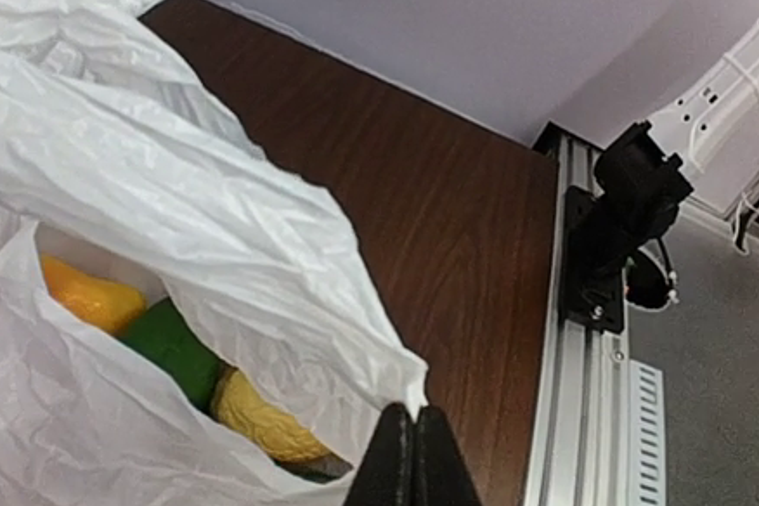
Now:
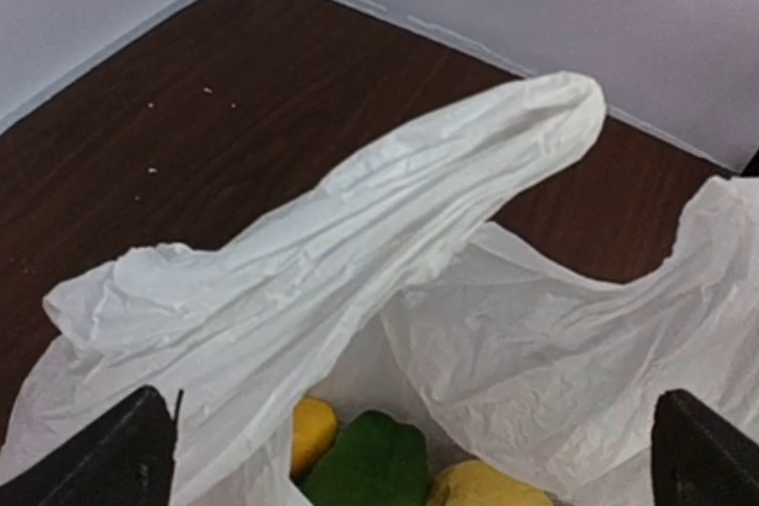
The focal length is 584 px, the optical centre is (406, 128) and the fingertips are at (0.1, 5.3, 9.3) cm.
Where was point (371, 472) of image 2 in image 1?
[170, 341]
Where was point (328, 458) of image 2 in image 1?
[139, 323]
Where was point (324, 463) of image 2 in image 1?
[136, 324]
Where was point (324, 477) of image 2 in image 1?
[136, 331]
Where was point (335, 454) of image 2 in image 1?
[147, 318]
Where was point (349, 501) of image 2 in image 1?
[151, 349]
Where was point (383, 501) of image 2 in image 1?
[177, 358]
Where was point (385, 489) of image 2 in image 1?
[179, 353]
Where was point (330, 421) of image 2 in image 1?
[139, 302]
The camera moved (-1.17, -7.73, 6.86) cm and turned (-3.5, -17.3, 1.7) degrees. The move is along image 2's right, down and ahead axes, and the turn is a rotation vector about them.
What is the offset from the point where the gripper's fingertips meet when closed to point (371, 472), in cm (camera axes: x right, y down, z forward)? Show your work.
Match in image 1: (170, 341)
Lens distortion: too large to triangulate
Depth ≈ 26.7 cm
Right of the camera ≈ -1.8 cm
Down from the camera ≈ 17.8 cm
Offset = (right, down, depth) − fingertips = (-1.8, 17.8, 26.7) − (0.1, 5.3, 9.3) = (-1.9, 12.5, 17.4) cm
Between the fingers? no
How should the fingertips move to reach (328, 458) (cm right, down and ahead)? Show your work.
Match in image 1: (139, 323)
Lens distortion: too large to triangulate
Depth ≈ 27.4 cm
Right of the camera ≈ -4.2 cm
Down from the camera ≈ 17.5 cm
Offset = (right, down, depth) − fingertips = (-4.2, 17.5, 27.4) − (0.1, 5.3, 9.3) = (-4.3, 12.2, 18.1) cm
Between the fingers? no
